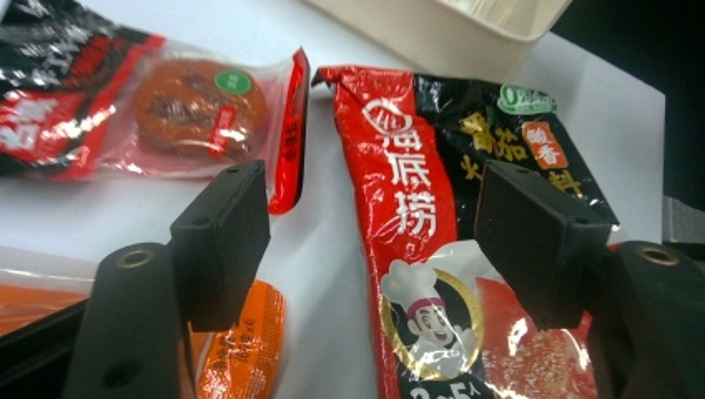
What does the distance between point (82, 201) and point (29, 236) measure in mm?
21

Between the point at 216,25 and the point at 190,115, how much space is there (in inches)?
4.28

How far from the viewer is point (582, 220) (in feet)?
0.227

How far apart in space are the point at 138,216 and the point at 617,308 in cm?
16.1

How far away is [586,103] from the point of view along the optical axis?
294mm

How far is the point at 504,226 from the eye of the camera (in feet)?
0.292

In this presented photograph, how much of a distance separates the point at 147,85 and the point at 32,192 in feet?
0.211

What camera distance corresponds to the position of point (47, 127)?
0.151m

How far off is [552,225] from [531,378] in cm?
7.3

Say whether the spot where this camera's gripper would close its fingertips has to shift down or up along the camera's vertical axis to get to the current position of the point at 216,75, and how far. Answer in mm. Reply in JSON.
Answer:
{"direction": "up", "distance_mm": 57}

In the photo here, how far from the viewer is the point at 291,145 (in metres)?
0.170

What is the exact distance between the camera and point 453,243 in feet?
0.472

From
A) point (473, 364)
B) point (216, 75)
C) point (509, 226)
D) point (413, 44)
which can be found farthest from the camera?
point (413, 44)

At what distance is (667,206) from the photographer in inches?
9.54

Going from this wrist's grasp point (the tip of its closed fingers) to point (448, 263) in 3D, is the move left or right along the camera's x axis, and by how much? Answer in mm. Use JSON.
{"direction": "right", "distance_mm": 32}

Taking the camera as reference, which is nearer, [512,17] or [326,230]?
[326,230]

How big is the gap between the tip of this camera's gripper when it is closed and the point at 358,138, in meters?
0.059

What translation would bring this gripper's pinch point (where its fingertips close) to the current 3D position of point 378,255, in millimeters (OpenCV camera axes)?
(5, 25, 24)

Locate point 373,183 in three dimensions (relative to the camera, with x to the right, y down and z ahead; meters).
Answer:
(0.008, -0.007, 0.147)

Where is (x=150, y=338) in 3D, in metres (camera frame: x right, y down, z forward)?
(-0.030, 0.020, 0.053)

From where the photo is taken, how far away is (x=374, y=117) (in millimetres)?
172

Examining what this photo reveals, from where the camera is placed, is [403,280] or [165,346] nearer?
[165,346]

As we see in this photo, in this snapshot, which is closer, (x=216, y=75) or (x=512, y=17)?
(x=216, y=75)

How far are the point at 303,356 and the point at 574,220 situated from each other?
0.345 feet

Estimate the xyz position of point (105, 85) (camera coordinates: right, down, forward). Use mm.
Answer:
(-116, -54, 168)

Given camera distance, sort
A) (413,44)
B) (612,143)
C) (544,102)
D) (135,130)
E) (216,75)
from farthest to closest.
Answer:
(612,143)
(413,44)
(544,102)
(216,75)
(135,130)

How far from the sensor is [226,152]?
156mm
